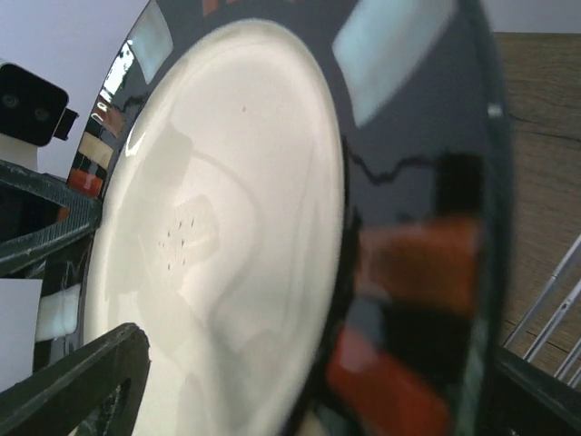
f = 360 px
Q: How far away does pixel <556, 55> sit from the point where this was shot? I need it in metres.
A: Around 0.280 m
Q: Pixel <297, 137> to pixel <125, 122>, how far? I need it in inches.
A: Around 4.9 in
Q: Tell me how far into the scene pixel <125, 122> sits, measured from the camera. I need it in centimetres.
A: Around 18.0 cm
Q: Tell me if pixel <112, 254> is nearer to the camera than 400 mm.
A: Yep
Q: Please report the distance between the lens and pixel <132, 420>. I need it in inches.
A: Around 3.3 in
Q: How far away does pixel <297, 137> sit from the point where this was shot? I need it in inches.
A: Around 3.7 in
